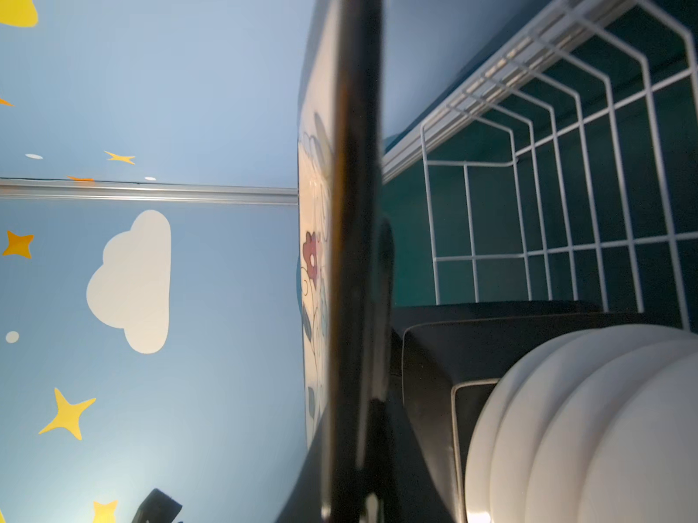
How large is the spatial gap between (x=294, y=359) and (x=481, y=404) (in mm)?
668

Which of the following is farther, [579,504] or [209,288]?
[209,288]

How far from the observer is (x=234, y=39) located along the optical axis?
28.4 centimetres

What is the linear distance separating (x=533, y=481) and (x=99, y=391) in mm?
845

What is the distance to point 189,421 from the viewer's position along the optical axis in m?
0.73

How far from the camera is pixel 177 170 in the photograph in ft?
2.05

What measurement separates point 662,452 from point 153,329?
0.84 meters

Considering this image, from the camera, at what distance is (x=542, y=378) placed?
18.7 cm

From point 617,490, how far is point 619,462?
0.01 meters

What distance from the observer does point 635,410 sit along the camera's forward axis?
14.2cm

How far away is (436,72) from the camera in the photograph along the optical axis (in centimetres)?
35.6

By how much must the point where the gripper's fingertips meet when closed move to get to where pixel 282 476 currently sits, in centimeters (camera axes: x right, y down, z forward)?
(-17.0, 46.6, 69.6)

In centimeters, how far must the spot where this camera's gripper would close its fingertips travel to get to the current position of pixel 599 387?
15.2

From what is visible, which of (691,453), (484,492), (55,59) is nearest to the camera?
(691,453)

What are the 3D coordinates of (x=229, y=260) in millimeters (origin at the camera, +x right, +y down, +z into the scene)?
(-311, -7, 776)

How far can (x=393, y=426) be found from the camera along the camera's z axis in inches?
2.85

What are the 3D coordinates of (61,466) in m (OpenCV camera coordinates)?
(-0.600, 0.399, 0.662)

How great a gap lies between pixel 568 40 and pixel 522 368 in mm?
244

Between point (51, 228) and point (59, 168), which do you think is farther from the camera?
point (51, 228)

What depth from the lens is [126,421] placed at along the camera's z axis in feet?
2.29

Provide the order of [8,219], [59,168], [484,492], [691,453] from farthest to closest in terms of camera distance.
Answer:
[8,219] → [59,168] → [484,492] → [691,453]

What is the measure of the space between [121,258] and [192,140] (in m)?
0.39

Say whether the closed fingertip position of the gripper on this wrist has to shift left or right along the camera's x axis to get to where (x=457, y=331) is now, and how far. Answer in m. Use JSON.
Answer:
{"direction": "right", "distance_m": 0.083}

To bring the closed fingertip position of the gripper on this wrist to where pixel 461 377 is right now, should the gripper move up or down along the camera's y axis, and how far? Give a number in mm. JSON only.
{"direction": "down", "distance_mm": 34}

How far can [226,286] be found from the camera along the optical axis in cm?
77.1

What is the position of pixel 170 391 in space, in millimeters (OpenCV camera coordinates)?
(-419, 283, 726)

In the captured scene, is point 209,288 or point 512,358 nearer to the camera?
point 512,358
